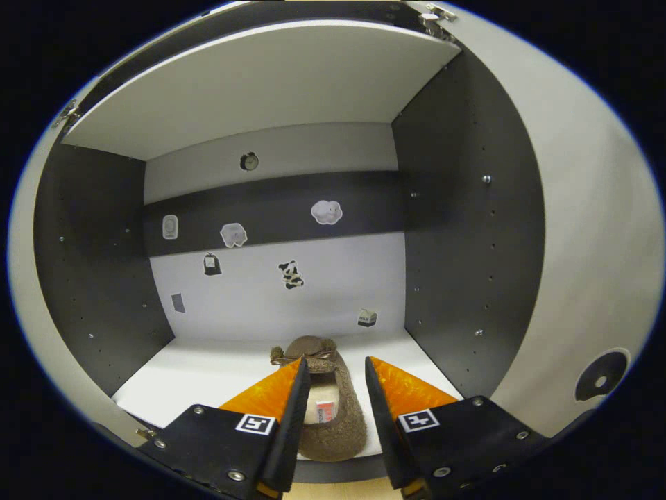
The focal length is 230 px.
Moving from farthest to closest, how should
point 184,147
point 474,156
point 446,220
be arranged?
point 184,147, point 446,220, point 474,156

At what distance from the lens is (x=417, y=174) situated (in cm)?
29.2

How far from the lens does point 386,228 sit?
376mm

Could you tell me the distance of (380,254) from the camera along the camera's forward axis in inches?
15.08

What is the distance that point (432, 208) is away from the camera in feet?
0.872

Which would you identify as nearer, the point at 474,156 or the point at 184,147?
the point at 474,156

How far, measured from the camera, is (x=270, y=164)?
344 mm

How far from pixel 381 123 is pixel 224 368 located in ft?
1.868

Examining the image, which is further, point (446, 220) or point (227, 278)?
point (227, 278)

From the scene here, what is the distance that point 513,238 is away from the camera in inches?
5.27

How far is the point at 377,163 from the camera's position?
358 mm

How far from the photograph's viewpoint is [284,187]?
352 mm

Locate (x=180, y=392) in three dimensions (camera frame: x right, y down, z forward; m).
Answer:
(-0.232, 0.242, 0.203)

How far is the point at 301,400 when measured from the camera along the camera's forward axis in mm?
101

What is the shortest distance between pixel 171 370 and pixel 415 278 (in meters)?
0.469

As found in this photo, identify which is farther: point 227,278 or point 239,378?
point 227,278

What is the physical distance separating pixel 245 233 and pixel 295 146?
0.192 m

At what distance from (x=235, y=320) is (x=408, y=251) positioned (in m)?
0.354

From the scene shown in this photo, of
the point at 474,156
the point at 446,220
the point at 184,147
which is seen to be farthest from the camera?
the point at 184,147

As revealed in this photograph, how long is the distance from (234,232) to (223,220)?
3.3 cm

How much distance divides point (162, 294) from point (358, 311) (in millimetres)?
410

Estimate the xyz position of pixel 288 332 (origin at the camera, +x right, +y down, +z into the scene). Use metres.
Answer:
(-0.086, 0.179, 0.393)

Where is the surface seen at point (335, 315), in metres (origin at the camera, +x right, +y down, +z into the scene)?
(0.005, 0.138, 0.395)
